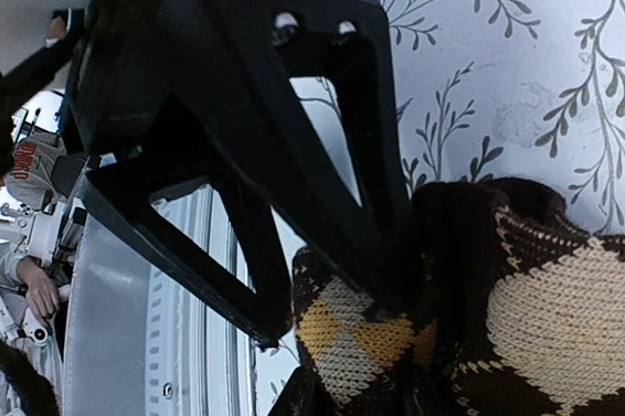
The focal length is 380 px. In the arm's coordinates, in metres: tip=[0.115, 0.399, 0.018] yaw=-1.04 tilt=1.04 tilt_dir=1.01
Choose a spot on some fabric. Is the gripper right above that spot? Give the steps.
Fabric: pixel (570, 337)
Where the gripper would land: (360, 380)
Offset right in the image ≈ 0.057 m
Offset up in the image ≈ 0.007 m
Image right, in the arm's axes = (cos(yaw), sin(yaw)) = (cos(-1.04), sin(-1.04)) = (0.506, -0.862)
Image up, in the arm's axes = (-sin(yaw), cos(yaw)) = (0.862, 0.506)
Move = offset right · image right + offset up · image up = 0.057 · (0.506, -0.862) + 0.007 · (0.862, 0.506) = (0.035, -0.046) m
New position = tip + move = (0.115, 0.399) + (0.035, -0.046) = (0.150, 0.353) m
Distance to move = √(0.035² + (-0.046)²) = 0.058 m
Lined up (within 0.02 m)? 0.058 ≥ 0.02, so no
